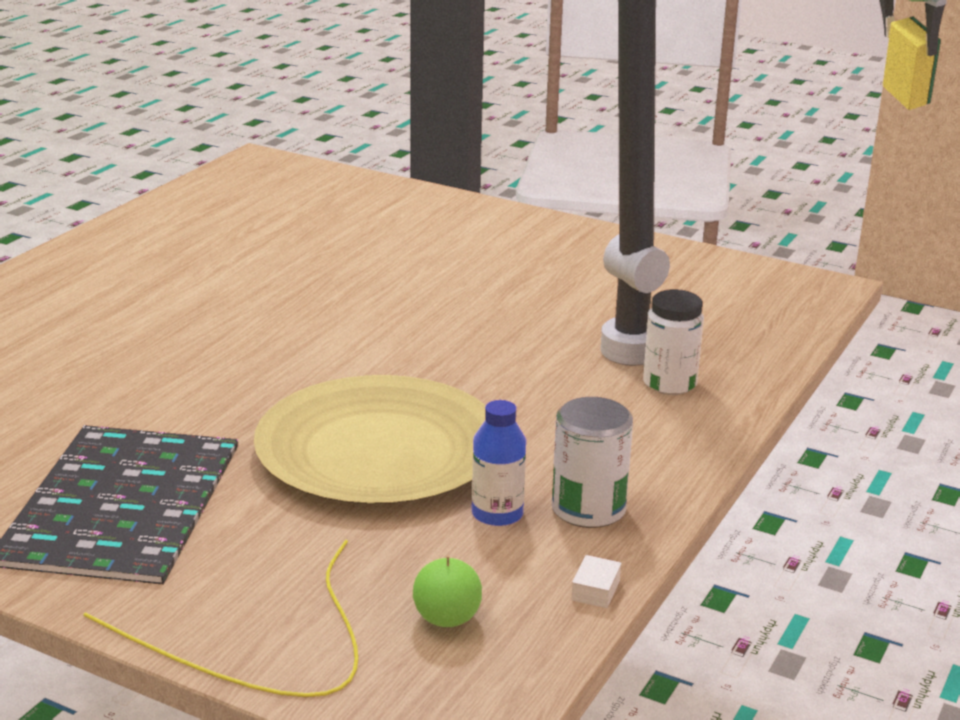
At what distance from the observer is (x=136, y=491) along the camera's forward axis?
4.907 ft

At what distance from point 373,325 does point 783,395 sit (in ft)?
1.641

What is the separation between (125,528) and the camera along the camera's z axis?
1.439 metres

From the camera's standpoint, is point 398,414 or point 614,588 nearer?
point 614,588

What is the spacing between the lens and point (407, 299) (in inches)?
75.49

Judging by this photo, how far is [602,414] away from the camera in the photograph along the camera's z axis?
1448mm

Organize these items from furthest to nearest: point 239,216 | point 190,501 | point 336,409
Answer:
point 239,216, point 336,409, point 190,501

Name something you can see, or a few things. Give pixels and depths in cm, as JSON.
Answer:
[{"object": "sponge", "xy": [909, 64], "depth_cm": 184.6}, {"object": "bottle", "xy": [498, 466], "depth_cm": 144.1}]

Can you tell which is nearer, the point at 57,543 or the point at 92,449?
the point at 57,543

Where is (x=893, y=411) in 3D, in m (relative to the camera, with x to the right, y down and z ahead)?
(0.898, 0.112, 3.284)

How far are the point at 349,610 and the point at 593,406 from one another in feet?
1.014

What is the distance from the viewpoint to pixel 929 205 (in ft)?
11.989

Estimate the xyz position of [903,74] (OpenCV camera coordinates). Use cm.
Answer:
(52.2, -35.2, 186.5)

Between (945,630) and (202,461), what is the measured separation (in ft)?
5.126

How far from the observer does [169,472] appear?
1528 mm

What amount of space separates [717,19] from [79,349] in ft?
6.386

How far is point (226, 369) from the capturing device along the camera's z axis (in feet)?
5.718

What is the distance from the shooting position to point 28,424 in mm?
1624
